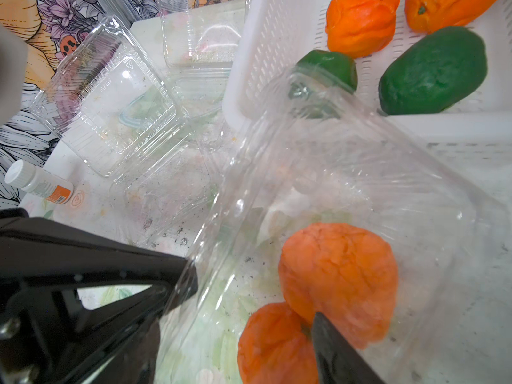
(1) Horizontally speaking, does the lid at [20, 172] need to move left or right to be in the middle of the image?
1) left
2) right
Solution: 2)
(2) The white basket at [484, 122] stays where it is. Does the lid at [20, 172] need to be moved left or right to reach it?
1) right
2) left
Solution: 1)
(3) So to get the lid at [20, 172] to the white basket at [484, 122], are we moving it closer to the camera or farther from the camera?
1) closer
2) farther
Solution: 1)
